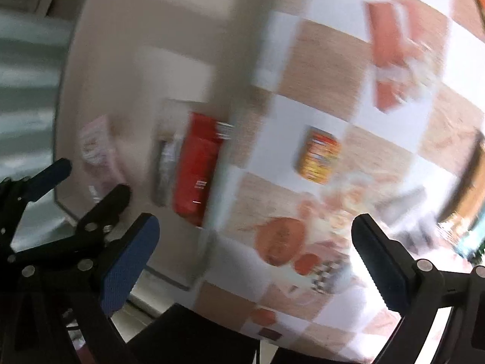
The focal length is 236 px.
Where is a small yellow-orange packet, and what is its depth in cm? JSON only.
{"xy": [317, 157], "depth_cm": 14.9}
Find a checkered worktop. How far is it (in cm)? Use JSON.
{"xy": [325, 67], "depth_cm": 14.1}
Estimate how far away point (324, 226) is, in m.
0.152
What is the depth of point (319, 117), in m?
0.146
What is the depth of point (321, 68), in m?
0.142
